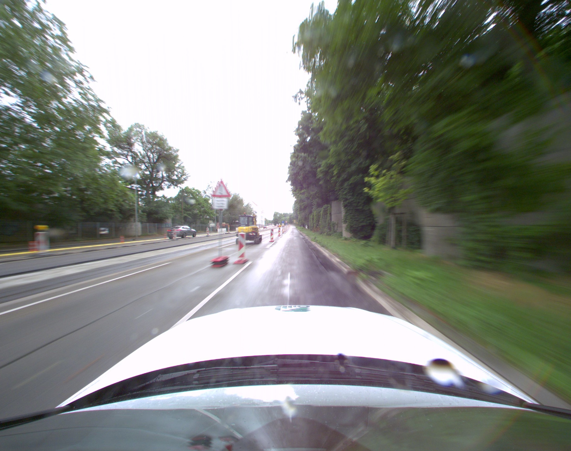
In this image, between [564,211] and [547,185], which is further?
[547,185]

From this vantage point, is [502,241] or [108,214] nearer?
[502,241]

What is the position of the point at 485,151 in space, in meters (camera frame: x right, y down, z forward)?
(4.16, -1.52, 4.54)

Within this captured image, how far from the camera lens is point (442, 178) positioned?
588 centimetres

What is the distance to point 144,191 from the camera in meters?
44.7

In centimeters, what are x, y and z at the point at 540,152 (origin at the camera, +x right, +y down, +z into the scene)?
(533, -150, 453)

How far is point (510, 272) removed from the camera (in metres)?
4.22

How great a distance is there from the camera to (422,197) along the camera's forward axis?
7.02 metres

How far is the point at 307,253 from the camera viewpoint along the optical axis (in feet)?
37.5

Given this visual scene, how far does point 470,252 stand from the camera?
510 centimetres

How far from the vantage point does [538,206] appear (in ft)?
15.0

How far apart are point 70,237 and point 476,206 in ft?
142

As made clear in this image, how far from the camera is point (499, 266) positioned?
440cm

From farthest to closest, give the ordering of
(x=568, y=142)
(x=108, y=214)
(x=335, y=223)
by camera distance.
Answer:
(x=108, y=214) > (x=335, y=223) > (x=568, y=142)

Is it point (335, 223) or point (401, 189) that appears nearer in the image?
point (401, 189)

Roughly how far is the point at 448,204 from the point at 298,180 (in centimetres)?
1844

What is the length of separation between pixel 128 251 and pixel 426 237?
1574 cm

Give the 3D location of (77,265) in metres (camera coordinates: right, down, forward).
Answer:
(-8.87, 1.70, 8.93)

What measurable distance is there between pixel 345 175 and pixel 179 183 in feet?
136

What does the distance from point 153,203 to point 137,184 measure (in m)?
4.38

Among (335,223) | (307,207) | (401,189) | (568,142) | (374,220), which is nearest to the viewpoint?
(568,142)

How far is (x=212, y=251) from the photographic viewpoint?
517 inches

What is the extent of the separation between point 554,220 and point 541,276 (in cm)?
123
